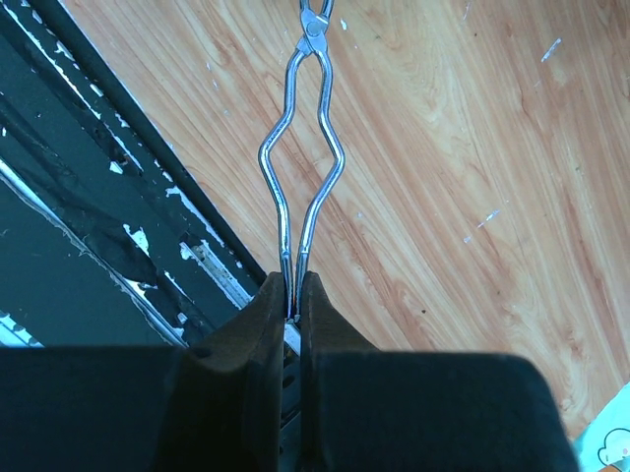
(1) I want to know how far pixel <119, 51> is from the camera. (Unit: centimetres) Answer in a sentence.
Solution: From the look of it, pixel <119, 51> is 20.9 centimetres from the camera.
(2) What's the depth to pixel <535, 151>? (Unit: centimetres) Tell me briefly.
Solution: From the lens, pixel <535, 151> is about 32.5 centimetres away.
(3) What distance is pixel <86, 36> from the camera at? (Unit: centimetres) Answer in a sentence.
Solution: From where the picture was taken, pixel <86, 36> is about 20.2 centimetres away.
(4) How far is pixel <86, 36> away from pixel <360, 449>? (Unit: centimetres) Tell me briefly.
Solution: Going straight from pixel <86, 36> to pixel <360, 449> covers 24.6 centimetres.
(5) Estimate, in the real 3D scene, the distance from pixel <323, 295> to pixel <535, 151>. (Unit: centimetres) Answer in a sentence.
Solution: The real-world distance between pixel <323, 295> and pixel <535, 151> is approximately 29.4 centimetres.
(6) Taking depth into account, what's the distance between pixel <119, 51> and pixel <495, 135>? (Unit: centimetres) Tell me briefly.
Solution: Straight-line distance, pixel <119, 51> to pixel <495, 135>: 27.3 centimetres.
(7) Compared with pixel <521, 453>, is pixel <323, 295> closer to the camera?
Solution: Nope
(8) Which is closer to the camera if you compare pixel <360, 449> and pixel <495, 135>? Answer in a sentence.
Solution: In this photo, of pixel <360, 449> and pixel <495, 135>, the one closer to the camera is pixel <360, 449>.
